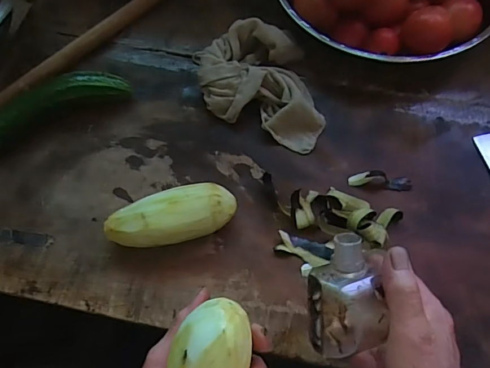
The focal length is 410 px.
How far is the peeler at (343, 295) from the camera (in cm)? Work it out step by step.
Edge pixels: (346, 232), (346, 357)
Physical size ≈ 8.6 cm
Apparent size = 357 - 232 = 125 px
Distance = focal length * physical size / apparent size = 410 * 8.6 / 125 = 28.2 cm
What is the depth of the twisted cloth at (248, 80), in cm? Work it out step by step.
Edge pixels: (192, 56), (323, 116)
Physical size ≈ 16.6 cm
Apparent size = sqrt((323 - 192)^2 + (116 - 56)^2) = 144 px
Distance = focal length * physical size / apparent size = 410 * 16.6 / 144 = 47.3 cm
